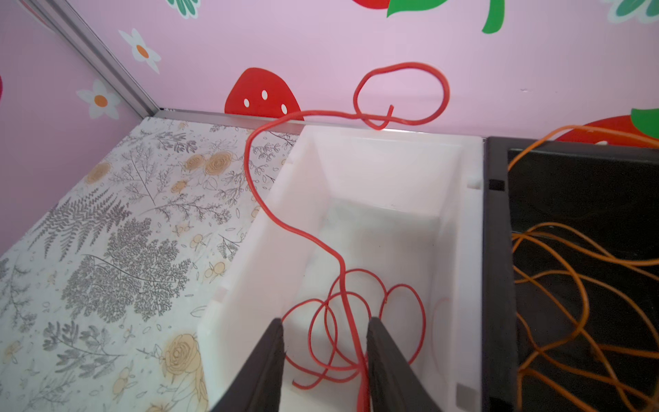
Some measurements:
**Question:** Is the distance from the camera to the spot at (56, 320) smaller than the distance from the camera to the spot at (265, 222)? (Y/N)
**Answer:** N

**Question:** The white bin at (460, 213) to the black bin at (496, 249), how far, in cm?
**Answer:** 2 centimeters

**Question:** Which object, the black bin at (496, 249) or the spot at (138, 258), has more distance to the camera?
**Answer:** the spot at (138, 258)

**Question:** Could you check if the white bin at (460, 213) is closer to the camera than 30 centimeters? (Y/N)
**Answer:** Y

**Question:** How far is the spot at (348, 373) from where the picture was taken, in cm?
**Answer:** 15 centimeters

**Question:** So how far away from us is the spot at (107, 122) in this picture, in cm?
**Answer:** 43 centimeters

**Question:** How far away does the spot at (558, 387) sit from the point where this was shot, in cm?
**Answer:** 13 centimeters

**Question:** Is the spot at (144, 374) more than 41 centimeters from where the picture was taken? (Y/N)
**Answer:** N

